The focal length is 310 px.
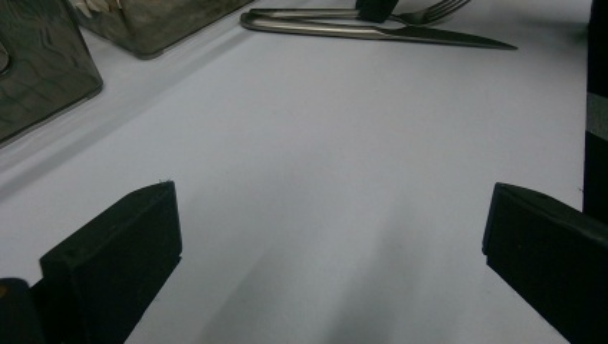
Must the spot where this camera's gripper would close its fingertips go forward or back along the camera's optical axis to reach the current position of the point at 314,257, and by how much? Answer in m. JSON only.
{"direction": "forward", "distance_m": 0.023}

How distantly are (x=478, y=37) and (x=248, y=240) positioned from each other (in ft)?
0.873

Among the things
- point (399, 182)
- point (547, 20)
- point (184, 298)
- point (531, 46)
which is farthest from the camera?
point (547, 20)

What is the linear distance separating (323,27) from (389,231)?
0.175 m

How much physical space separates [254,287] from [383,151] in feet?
0.340

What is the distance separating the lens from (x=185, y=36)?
22.1cm

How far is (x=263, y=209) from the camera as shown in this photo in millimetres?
148

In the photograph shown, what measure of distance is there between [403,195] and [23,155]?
19.1 cm

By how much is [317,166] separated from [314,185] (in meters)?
0.012

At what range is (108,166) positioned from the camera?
15.3 centimetres

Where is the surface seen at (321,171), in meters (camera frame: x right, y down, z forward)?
(0.009, 0.000, 0.166)

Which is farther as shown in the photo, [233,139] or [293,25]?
[293,25]

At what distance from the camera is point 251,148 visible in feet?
0.558

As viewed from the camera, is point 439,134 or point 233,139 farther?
point 439,134

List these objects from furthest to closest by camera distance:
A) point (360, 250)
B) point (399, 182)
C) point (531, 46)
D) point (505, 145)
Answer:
1. point (531, 46)
2. point (505, 145)
3. point (399, 182)
4. point (360, 250)

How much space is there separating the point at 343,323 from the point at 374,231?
4.4cm

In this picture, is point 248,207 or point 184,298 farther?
point 248,207

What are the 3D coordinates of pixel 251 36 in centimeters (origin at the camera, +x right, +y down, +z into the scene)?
(-4.0, -10.4, 23.7)

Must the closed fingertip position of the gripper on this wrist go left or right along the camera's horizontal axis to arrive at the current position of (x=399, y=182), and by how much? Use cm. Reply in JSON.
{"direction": "right", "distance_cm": 4.2}

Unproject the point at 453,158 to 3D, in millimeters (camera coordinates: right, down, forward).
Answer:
(88, -8, 182)

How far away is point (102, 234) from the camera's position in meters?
0.063

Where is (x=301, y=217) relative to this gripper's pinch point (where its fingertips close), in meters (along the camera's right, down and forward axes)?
(-0.011, 0.014, 0.034)

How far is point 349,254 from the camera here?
13.9cm

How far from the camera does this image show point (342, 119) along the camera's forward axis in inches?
7.58

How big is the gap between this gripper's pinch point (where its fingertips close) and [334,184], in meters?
0.049

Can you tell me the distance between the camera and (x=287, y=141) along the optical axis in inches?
6.94

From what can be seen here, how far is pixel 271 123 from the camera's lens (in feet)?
0.602
